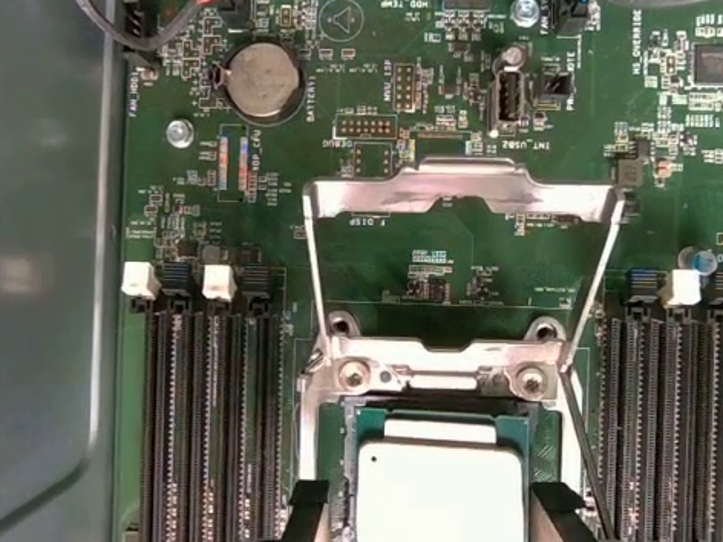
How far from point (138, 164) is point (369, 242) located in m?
0.069

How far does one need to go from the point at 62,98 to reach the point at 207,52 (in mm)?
42

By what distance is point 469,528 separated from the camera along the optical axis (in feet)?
0.507

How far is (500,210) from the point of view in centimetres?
16.1

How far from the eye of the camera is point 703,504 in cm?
15.8

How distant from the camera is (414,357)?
0.518 ft

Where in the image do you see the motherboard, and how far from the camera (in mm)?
[400, 71], 164 mm

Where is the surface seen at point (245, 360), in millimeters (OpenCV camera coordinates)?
(-31, 24, 168)

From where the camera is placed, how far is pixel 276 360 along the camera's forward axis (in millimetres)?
166

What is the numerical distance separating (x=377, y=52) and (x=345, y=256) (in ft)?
0.187

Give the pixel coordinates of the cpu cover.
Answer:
(461, 190)

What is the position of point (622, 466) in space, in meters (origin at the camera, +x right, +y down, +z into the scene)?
(0.069, 0.052, 0.159)

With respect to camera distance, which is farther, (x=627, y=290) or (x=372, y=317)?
(x=372, y=317)

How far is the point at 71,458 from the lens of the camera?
0.157m

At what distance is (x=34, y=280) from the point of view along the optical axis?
13.9 centimetres

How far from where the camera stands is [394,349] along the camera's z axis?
158 millimetres

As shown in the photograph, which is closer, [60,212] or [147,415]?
[60,212]

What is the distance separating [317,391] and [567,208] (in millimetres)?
82
